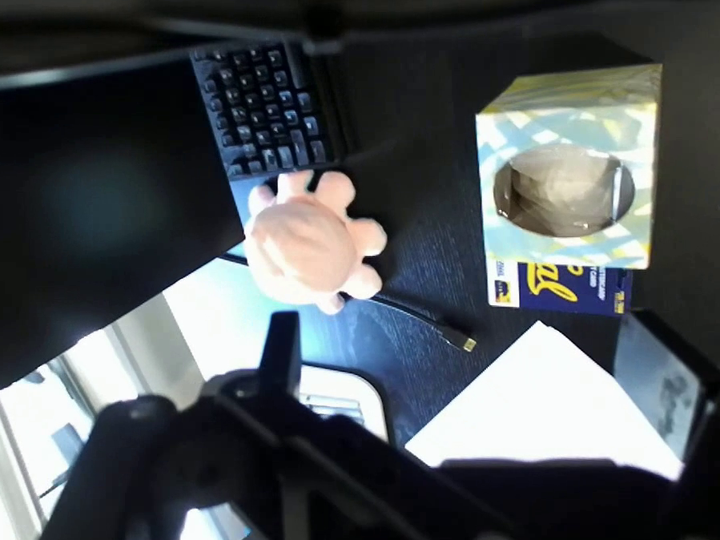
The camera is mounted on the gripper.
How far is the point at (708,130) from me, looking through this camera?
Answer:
18.3 in from the camera.
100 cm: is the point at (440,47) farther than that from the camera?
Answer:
No.
